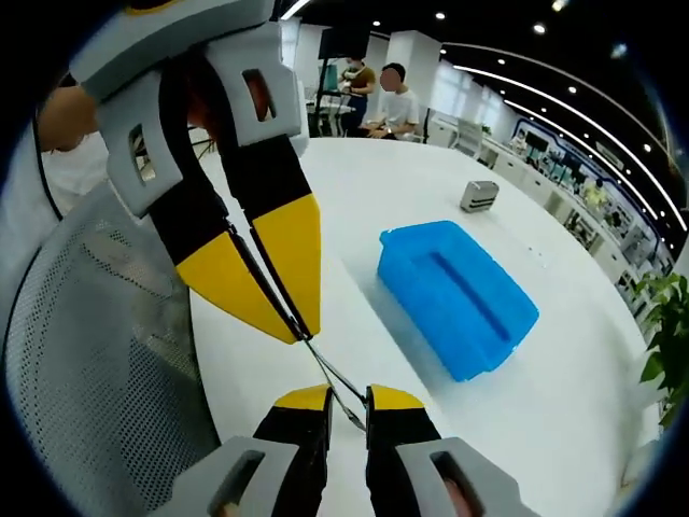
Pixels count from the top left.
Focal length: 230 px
Operator: Could you estimate how far the spot at pixel (521, 306) is from the camera?
[1] 106 millimeters
[2] 204 millimeters
Robot: [2]
Operator: From this vantage point, how far off is the spot at pixel (497, 414)?
[1] 157 millimeters
[2] 243 millimeters
Robot: [1]
Operator: Is the spot at pixel (436, 96) nearer the camera than the spot at pixel (342, 316), or is it the reverse?
[1] the spot at pixel (436, 96)
[2] the spot at pixel (342, 316)
Robot: [2]
